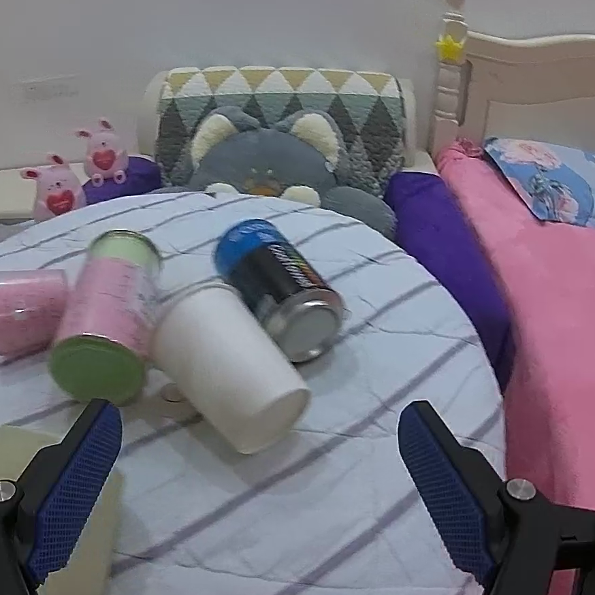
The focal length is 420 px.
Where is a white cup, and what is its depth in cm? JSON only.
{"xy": [214, 350], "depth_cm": 22.8}
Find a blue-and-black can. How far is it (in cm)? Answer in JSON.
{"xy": [274, 280], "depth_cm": 27.9}
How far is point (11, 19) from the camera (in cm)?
105.9
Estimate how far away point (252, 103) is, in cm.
100.7
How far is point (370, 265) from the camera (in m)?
0.39
